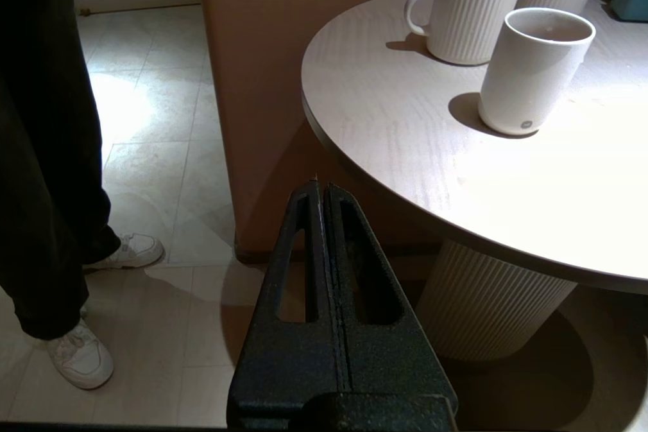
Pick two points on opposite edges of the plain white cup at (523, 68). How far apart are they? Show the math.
True size ≈ 7.2 cm
Opposite edges: (492, 57), (568, 84)
Size in the image = √((568 - 492)² + (84 - 57)²) = 81 px
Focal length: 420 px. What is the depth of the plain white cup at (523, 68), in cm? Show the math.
Distance = focal length · true size / size in the image = 420 · 7.2 / 81 = 37.3 cm
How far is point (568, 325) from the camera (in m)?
1.044
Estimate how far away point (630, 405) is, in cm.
92.2
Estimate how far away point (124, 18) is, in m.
2.385
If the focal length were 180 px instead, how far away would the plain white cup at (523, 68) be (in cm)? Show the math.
Distance = focal length · true size / size in the image = 180 · 7.2 / 81 = 16.0 cm
